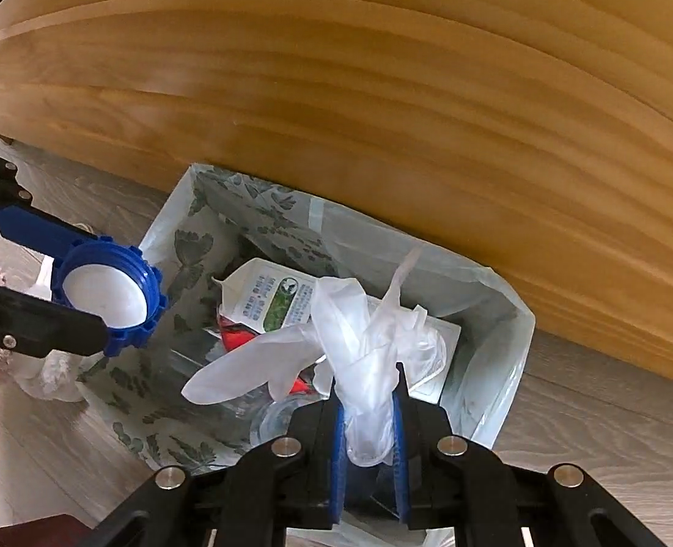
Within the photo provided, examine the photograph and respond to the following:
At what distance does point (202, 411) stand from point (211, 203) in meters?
0.175

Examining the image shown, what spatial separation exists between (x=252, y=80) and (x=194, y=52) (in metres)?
0.033

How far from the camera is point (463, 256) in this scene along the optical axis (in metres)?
0.216

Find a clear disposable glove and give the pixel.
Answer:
(354, 349)

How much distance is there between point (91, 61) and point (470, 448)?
0.898 feet

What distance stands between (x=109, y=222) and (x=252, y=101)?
43.9cm

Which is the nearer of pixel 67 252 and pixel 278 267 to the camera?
pixel 67 252

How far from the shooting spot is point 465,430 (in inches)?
7.72

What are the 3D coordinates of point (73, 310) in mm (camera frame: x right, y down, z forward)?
(-92, 12, 107)

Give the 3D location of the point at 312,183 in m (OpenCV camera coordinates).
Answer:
(-0.015, -0.056, 0.228)

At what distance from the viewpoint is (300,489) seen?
71 millimetres

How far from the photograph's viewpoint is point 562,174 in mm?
124

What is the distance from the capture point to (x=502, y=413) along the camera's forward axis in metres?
0.181

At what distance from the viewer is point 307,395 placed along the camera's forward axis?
11.16 inches

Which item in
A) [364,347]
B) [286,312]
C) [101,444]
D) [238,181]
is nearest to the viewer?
[364,347]

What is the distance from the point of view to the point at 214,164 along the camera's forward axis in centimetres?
26.1

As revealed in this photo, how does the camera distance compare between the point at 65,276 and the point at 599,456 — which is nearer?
the point at 65,276

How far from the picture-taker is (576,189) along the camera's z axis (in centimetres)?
12.7
